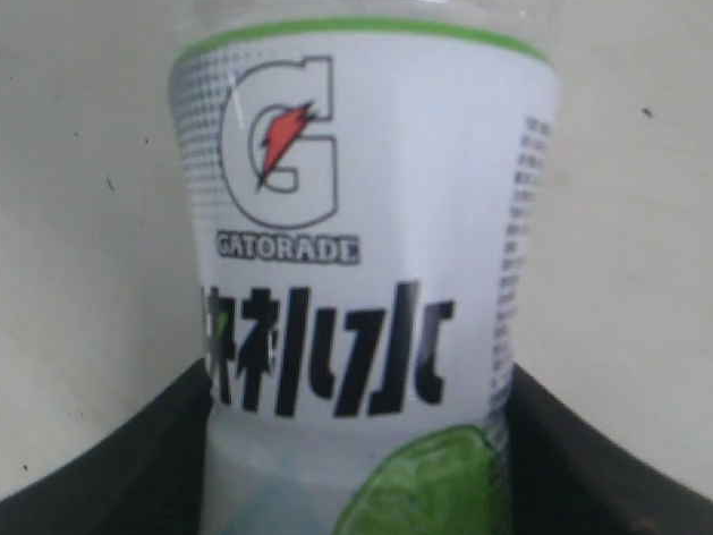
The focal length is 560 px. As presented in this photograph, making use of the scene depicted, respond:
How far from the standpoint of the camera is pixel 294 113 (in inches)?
2.90

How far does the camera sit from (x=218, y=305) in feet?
0.276

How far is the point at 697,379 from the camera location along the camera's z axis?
0.133 m

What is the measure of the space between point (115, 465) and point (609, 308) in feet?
0.364

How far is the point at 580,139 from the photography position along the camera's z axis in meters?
0.133

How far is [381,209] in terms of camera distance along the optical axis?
0.076 metres

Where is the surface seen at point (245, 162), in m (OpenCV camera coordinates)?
(-0.015, -0.015, 0.077)

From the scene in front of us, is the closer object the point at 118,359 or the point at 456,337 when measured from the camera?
the point at 456,337

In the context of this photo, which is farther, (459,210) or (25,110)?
(25,110)

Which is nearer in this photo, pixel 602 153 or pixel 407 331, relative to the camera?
pixel 407 331

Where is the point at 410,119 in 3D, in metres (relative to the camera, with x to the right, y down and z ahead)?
(0.007, -0.020, 0.074)

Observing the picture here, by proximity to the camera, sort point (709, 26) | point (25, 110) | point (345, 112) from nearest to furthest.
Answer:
point (345, 112) → point (709, 26) → point (25, 110)

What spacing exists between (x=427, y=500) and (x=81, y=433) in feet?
0.411

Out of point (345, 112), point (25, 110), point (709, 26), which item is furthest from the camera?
point (25, 110)

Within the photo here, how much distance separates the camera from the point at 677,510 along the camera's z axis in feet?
0.223

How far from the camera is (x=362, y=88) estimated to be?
7.2 centimetres

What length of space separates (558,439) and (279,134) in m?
0.061

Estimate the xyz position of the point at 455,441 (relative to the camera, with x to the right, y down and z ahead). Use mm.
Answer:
(14, 26, 84)

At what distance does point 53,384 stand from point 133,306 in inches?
1.39

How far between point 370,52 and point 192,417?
2.53 inches

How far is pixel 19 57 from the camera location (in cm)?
15.9

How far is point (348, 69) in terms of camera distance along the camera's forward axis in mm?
72

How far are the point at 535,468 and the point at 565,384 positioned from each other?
2.05 inches
